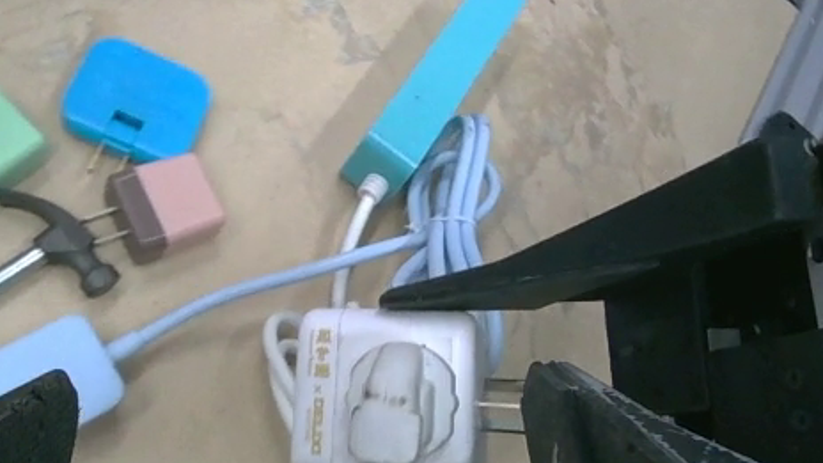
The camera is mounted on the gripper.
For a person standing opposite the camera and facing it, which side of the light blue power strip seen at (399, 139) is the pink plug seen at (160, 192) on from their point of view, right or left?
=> right
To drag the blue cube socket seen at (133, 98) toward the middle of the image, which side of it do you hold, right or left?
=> right
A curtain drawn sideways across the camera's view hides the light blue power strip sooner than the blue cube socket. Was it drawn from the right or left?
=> right
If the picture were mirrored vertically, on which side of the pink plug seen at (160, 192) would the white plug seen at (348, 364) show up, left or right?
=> right
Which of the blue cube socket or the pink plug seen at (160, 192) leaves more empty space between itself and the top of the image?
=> the pink plug
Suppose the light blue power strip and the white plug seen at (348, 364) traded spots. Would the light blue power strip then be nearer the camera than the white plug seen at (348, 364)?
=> yes
